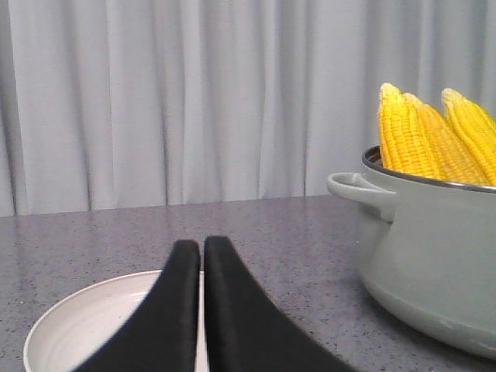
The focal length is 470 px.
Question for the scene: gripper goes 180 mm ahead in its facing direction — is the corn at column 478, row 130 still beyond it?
Yes.
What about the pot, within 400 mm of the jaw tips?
Yes.
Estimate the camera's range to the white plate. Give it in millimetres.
Roughly 404 mm.
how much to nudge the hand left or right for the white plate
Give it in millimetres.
Left by 94 mm.
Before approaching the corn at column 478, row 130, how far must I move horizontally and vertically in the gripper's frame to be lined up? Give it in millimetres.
Right by 278 mm; down by 76 mm.
